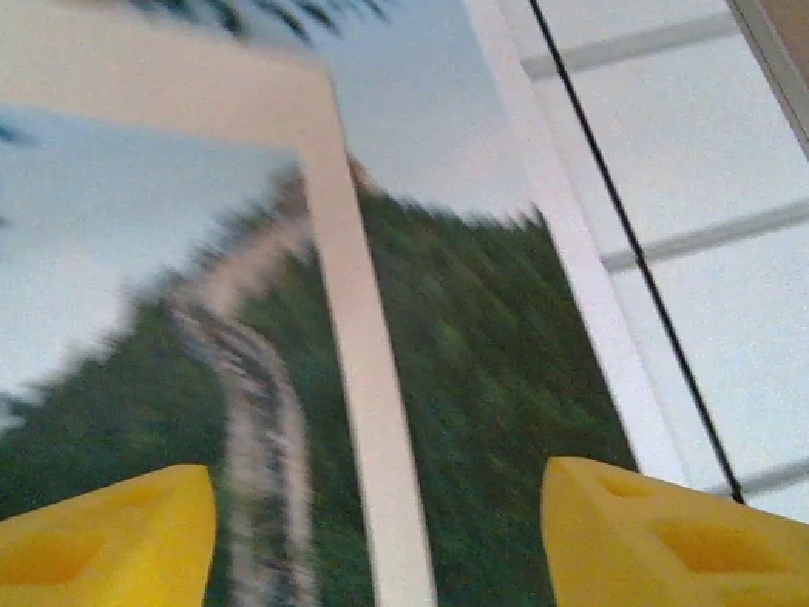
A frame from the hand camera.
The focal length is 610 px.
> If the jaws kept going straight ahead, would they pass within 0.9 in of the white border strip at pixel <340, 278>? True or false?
false
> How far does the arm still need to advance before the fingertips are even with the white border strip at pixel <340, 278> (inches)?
About 6 in along the axis.
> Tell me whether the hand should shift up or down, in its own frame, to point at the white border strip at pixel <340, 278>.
Go down.
